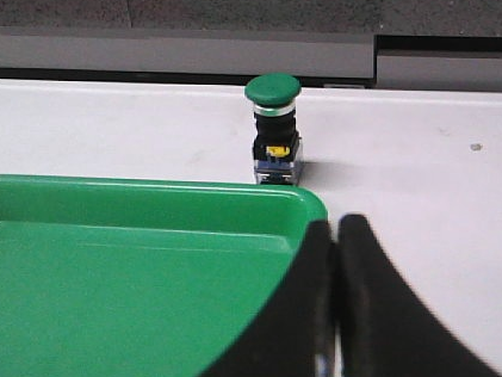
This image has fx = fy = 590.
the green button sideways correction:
Left 5 cm
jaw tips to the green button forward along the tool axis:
27 cm
